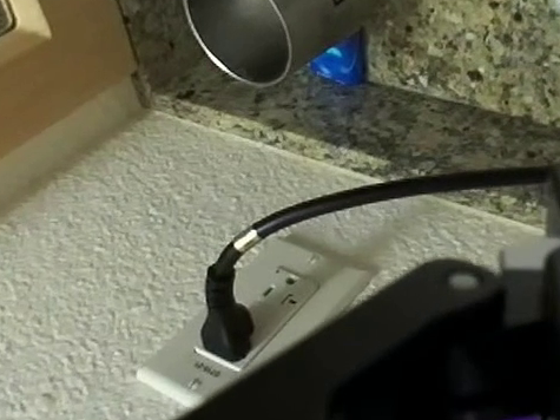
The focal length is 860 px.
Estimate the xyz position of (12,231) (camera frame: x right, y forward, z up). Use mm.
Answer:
(-163, 591, -12)

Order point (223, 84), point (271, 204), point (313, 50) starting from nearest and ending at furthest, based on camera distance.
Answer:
point (313, 50), point (271, 204), point (223, 84)

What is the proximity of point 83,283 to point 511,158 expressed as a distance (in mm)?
263

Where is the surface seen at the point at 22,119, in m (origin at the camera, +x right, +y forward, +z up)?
(-0.161, 0.598, 0.060)

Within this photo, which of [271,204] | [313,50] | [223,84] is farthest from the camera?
[223,84]

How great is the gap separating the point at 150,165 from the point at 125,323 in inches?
5.57

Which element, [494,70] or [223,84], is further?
[223,84]

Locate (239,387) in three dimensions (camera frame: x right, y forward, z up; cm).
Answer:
(-0.4, 10.3, -2.0)

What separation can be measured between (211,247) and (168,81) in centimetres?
17.4

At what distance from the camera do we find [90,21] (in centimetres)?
60.6

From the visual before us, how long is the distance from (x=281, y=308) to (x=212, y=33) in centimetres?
17.0

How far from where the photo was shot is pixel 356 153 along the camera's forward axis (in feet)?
1.82

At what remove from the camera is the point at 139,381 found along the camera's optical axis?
0.48m

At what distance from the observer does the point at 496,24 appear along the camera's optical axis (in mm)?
512

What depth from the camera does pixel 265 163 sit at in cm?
59.7

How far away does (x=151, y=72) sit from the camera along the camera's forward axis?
65.9 centimetres

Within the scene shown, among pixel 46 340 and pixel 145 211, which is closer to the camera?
pixel 46 340

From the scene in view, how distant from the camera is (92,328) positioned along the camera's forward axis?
20.31 inches

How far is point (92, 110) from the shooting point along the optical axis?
2.111 ft

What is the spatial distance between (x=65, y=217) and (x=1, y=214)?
0.142 feet

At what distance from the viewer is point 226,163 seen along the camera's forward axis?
1.985 ft

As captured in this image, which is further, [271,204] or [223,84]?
[223,84]
